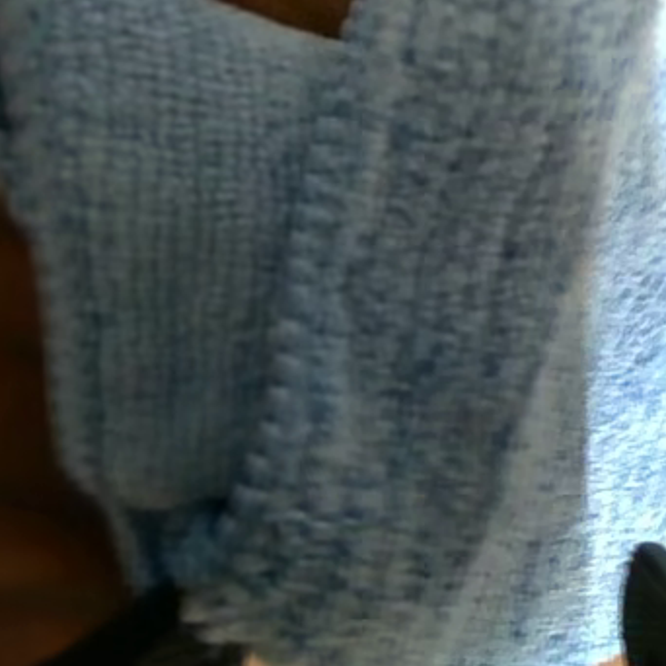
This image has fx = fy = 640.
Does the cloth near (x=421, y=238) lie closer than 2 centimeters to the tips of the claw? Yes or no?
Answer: no
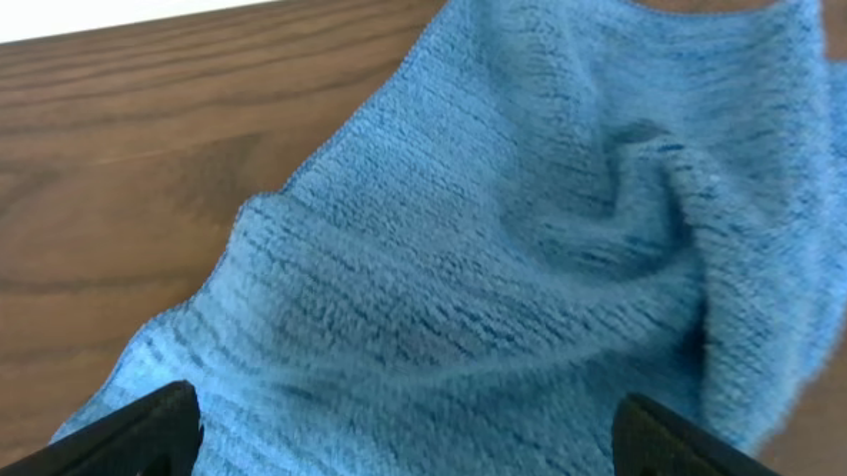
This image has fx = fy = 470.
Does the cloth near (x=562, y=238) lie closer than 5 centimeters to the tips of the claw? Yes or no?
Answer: no
